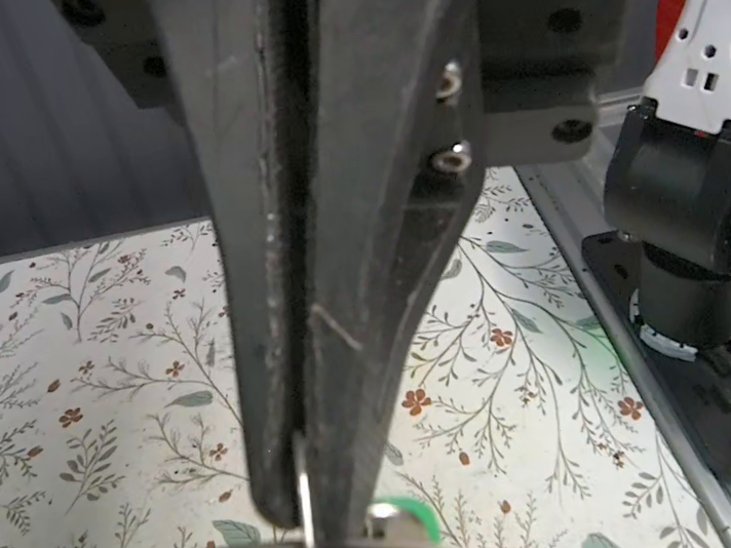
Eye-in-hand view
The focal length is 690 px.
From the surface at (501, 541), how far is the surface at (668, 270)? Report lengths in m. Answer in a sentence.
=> In the real scene, the surface at (501, 541) and the surface at (668, 270) are separated by 0.176 m, point to point.
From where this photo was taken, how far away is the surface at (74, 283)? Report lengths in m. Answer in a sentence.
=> Measured from the camera, the surface at (74, 283) is 0.618 m away.
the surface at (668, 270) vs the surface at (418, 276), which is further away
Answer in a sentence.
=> Between the surface at (418, 276) and the surface at (668, 270), the one that lies farther from the camera is the surface at (668, 270).
